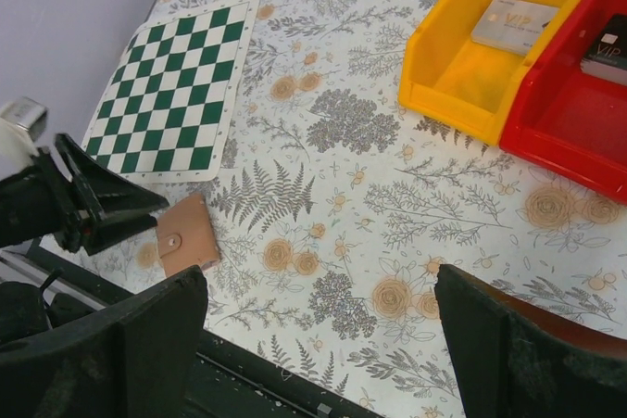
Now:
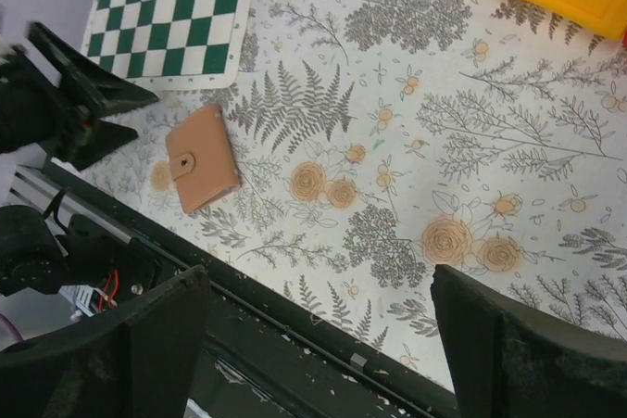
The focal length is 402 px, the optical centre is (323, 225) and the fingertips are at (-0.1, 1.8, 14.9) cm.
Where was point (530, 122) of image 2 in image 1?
[447, 203]
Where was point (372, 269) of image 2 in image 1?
[333, 324]
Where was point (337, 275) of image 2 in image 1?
[304, 332]
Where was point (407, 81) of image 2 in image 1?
[356, 174]
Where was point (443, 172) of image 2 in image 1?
[386, 243]
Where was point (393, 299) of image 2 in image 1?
[351, 349]
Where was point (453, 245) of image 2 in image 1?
[397, 299]
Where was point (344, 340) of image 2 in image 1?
[311, 392]
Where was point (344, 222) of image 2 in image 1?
[309, 287]
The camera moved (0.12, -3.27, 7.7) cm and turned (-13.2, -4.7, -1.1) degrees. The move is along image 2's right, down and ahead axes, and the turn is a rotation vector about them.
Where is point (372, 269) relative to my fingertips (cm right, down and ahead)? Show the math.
Same point in image 1: (333, 324)
Lens distortion: small
Without the rotation = (333, 324) rotated by (13.2, 4.7, 1.1) degrees = (365, 230)
Shift in y = 230 - 269 = -39 px
Pixels from centre = 230 - 225 = 5 px
Depth = (focal length * move down - pixels from centre * move ahead) / shift = (402 * (-3.27) - 5 * 7.7) / (-39) = (-1314.54 - 38.5) / (-39) = -1353.04 / (-39) = 34.7 cm
Right of the camera = (x - centre x) * depth / focal length = (372 - 323) * 34.7 / 402 = 4.2 cm
Down from the camera = (y - centre y) * depth / focal length = (269 - 225) * 34.7 / 402 = 3.8 cm
Offset = (right, down, depth) - fingertips = (4.2, 3.8, 34.7) - (-0.1, 1.8, 14.9) = (4.3, 2.0, 19.8) cm
Between the fingers? no
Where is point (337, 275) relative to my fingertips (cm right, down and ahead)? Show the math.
Same point in image 1: (304, 332)
Lens distortion: small
Without the rotation = (304, 332) rotated by (13.2, 4.7, 1.1) degrees = (336, 237)
Shift in y = 237 - 275 = -38 px
Pixels from centre = 237 - 225 = 12 px
Depth = (focal length * move down - pixels from centre * move ahead) / shift = (402 * (-3.27) - 12 * 7.7) / (-38) = (-1314.54 - 92.4) / (-38) = -1406.94 / (-38) = 37.0 cm
Right of the camera = (x - centre x) * depth / focal length = (337 - 323) * 37.0 / 402 = 1.3 cm
Down from the camera = (y - centre y) * depth / focal length = (275 - 225) * 37.0 / 402 = 4.6 cm
Offset = (right, down, depth) - fingertips = (1.3, 4.6, 37.0) - (-0.1, 1.8, 14.9) = (1.4, 2.8, 22.1) cm
Between the fingers? no
